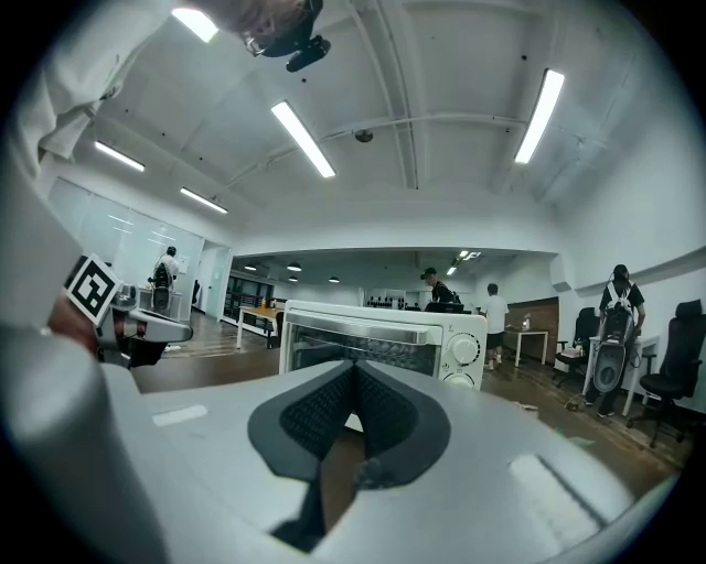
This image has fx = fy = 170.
What distance separates the surface at column 450, row 161 from the oven at column 375, row 336? Measure in meters.
=> 3.08m
Quick sanity check: the surface at column 426, row 228 more than 2m out from the camera?
=> yes
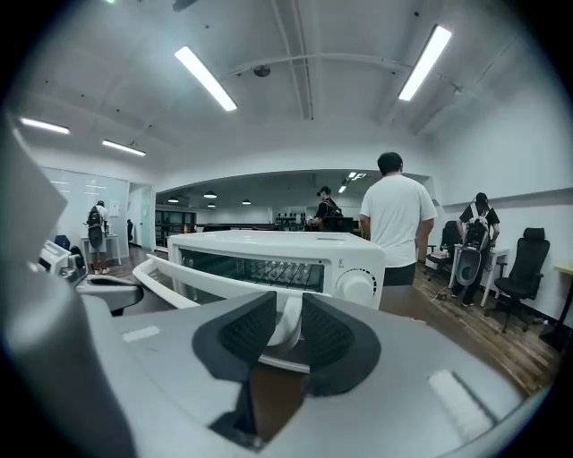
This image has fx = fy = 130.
What distance separates the knob at column 357, row 285 from the surface at column 368, row 249? Measure in meters.
=> 0.05m
Quick sanity check: the knob at column 357, row 285 more than 0.07m out from the camera?
=> yes
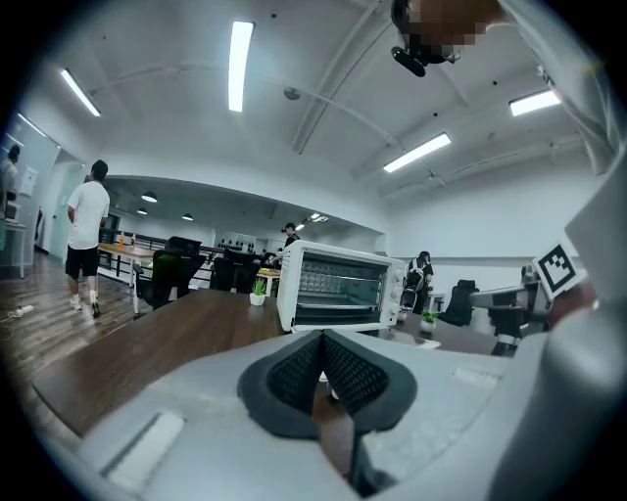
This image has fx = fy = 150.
What distance separates the surface at column 418, row 172 from the oven at column 338, row 285? Measure in meters.
=> 3.34m
Quick sanity check: the surface at column 317, row 140 more than 4.8m out from the camera?
=> no
